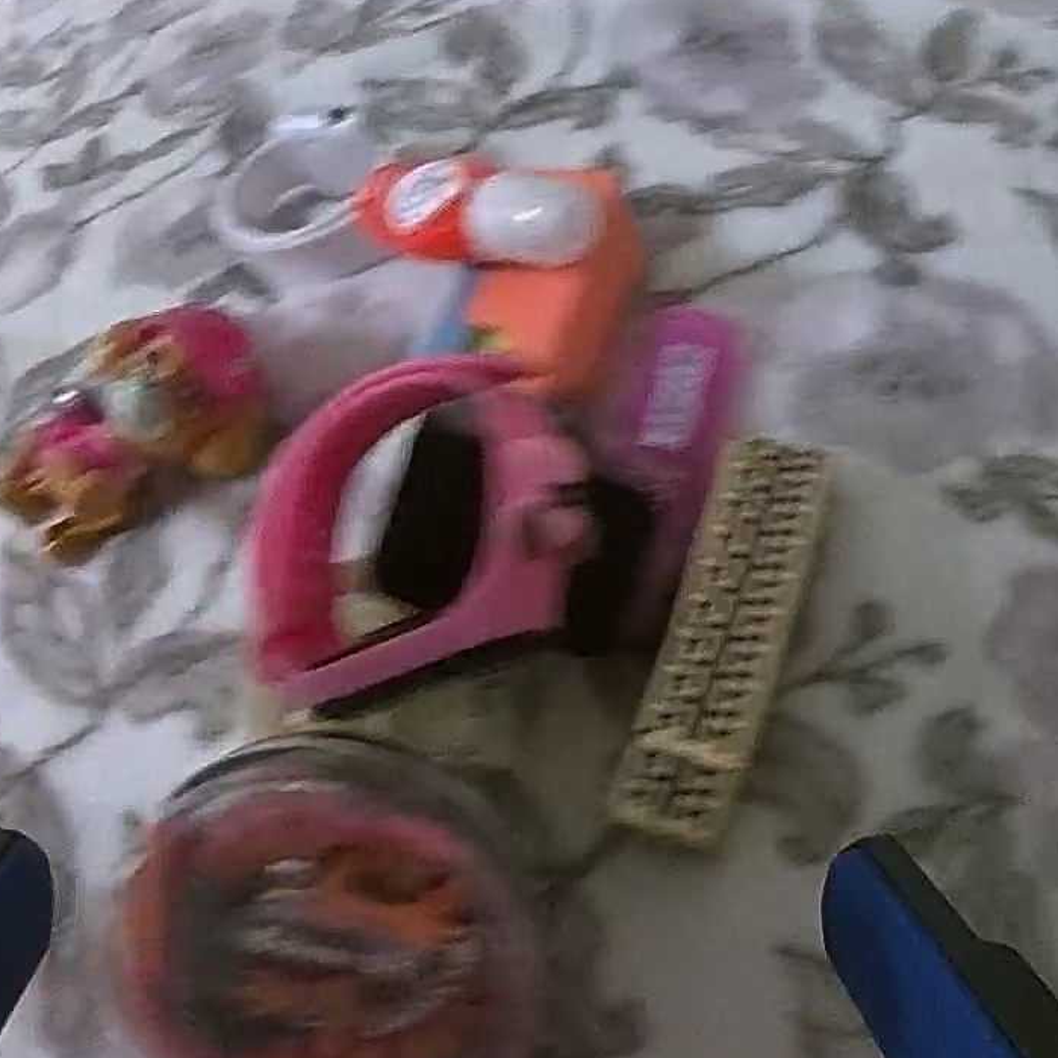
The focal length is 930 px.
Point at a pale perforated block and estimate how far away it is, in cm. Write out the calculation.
Location: (724, 634)
Endpoints: (668, 624), (785, 663)
Size in pixels = sqrt((785 - 668)^2 + (663 - 624)^2) = 123 px
Actual size ≈ 2.3 cm
Distance from the camera = focal length * actual size / size in pixels = 930 * 2.3 / 123 = 17.4 cm
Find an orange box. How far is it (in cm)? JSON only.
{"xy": [548, 286], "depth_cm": 19.9}
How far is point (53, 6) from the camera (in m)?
0.438
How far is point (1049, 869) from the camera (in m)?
0.137
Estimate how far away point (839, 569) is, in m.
0.175
